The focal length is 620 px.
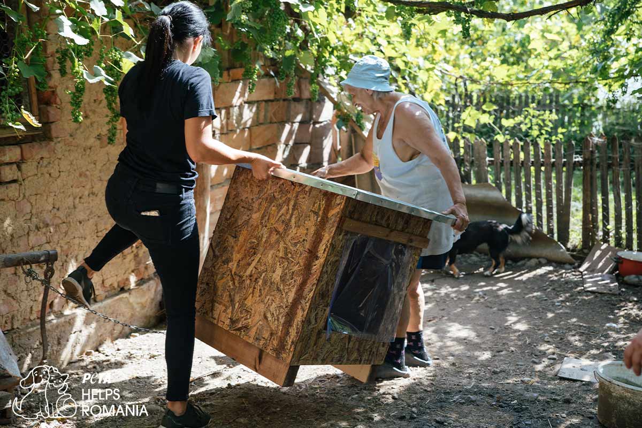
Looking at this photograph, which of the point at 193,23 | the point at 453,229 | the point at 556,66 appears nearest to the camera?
the point at 193,23

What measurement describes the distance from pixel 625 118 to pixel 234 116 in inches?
368

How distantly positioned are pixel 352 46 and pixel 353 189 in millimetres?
3199

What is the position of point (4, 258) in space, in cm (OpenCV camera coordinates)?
(-153, 22, 301)

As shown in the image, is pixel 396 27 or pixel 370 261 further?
pixel 396 27

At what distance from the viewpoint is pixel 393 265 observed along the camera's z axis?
10.00 feet

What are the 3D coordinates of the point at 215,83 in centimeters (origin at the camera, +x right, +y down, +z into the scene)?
(-67, -83, 397)

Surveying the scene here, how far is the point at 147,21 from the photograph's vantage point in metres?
4.00

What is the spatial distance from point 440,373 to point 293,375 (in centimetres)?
136

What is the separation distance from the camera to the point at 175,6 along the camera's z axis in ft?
8.88

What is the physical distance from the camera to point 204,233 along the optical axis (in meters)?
4.66

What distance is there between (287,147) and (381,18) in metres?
1.42

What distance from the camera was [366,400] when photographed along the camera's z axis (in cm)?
344

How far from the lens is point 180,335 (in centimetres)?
282

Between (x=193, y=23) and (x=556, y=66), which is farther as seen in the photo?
(x=556, y=66)

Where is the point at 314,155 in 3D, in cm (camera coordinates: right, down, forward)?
(-7, -57, 607)

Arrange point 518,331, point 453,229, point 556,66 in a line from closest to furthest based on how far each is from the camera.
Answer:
point 453,229
point 518,331
point 556,66

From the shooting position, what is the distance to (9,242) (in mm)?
3414

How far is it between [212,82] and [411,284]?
6.79ft

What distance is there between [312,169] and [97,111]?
101 inches

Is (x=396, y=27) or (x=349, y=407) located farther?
(x=396, y=27)

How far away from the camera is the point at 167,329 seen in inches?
112

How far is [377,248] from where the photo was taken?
294 cm
